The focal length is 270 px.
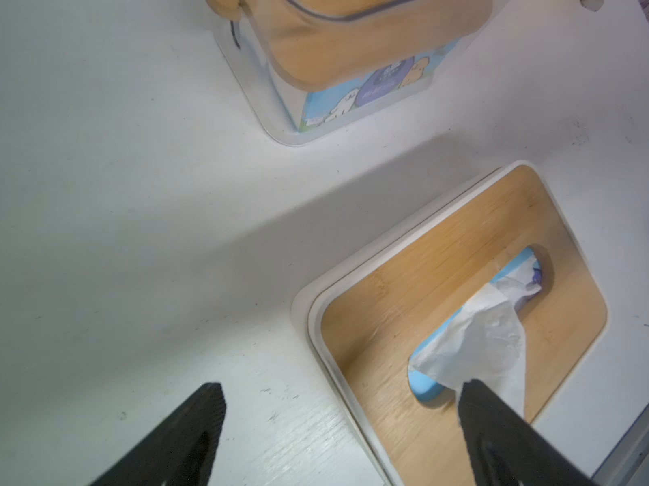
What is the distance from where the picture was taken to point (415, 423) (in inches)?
4.94

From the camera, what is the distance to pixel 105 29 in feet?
0.617

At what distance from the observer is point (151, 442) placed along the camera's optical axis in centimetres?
7.1

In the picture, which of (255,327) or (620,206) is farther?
(620,206)

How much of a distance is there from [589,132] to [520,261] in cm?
27.3

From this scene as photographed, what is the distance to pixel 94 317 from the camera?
0.165 metres

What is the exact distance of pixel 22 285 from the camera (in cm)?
16.0

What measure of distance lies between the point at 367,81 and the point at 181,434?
19.3 centimetres

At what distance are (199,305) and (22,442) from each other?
9.9 centimetres

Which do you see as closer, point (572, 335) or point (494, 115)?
point (572, 335)

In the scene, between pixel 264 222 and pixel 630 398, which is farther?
pixel 630 398

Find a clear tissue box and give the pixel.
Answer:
(280,104)

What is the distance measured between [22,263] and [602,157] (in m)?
0.522

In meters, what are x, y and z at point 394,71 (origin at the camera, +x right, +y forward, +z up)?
(0.049, 0.185, 0.112)

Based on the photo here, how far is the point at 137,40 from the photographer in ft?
0.629

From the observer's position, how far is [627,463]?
24.4 centimetres

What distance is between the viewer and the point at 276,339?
186 mm

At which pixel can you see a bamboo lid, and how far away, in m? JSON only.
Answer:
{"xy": [423, 269], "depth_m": 0.138}

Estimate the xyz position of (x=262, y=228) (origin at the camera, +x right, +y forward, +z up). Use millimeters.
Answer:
(-42, 194, 10)

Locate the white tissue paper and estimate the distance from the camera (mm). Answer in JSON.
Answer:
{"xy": [482, 336], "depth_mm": 141}
